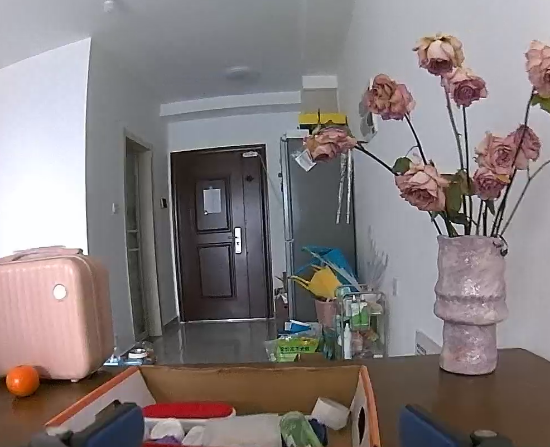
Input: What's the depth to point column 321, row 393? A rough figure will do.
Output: Depth: 51 centimeters.
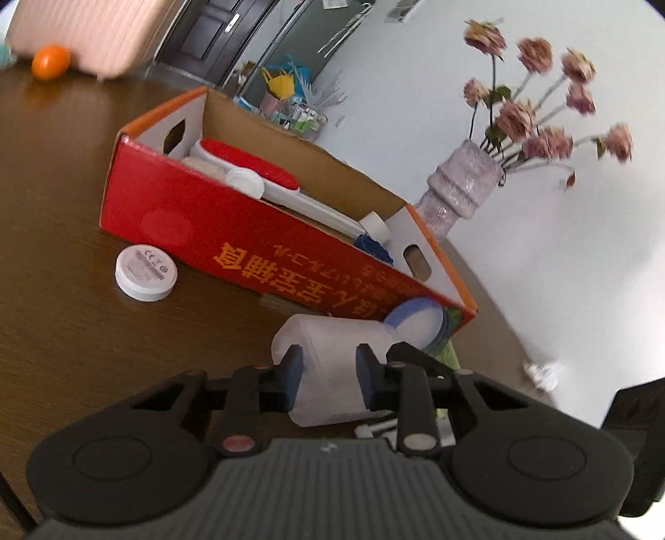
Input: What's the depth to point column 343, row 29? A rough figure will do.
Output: Depth: 222 centimeters.
